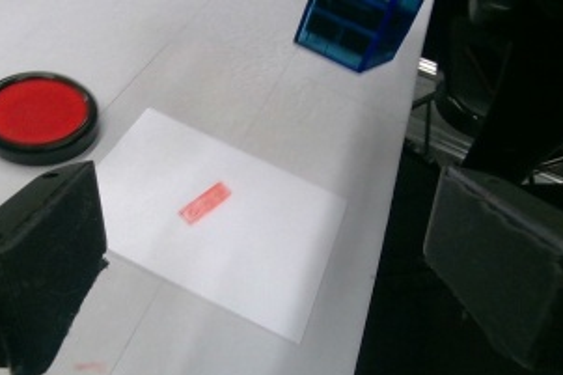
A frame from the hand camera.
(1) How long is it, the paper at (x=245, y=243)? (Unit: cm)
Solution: I'd say 15 cm.
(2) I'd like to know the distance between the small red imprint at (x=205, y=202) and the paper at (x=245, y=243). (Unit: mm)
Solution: I'd say 35 mm.
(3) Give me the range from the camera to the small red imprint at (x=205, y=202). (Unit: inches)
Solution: Close to 10 in.
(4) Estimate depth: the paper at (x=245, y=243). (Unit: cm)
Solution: Estimated at 23 cm.
